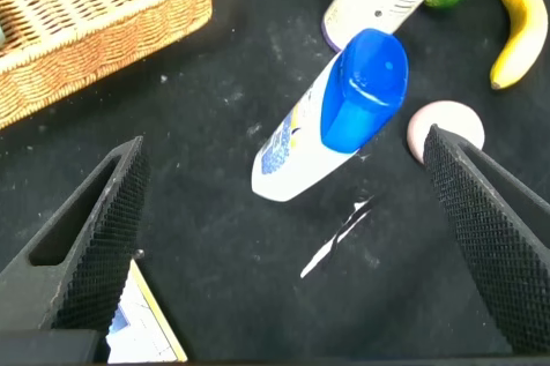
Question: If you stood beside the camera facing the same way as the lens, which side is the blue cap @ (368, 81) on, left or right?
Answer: Right.

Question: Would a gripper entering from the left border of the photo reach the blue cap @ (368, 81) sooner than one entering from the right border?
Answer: No.

